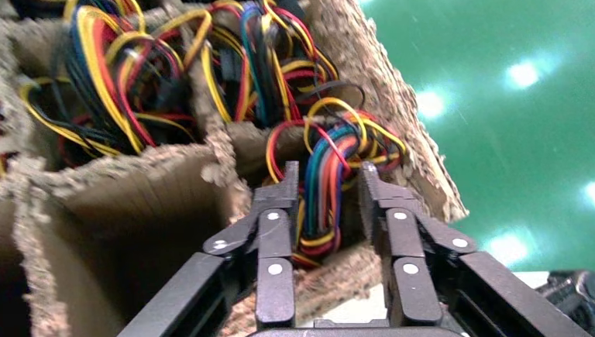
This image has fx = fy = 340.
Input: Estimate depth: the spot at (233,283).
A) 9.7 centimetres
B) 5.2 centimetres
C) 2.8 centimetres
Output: A)
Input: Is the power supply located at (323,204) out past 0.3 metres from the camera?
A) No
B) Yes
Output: A)
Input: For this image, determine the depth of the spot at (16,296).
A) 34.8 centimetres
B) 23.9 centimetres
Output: B)
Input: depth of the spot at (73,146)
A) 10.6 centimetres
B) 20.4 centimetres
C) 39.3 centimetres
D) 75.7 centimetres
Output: B)
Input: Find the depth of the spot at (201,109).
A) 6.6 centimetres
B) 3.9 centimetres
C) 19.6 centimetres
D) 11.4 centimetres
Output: C)
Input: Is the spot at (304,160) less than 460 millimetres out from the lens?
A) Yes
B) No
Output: A)
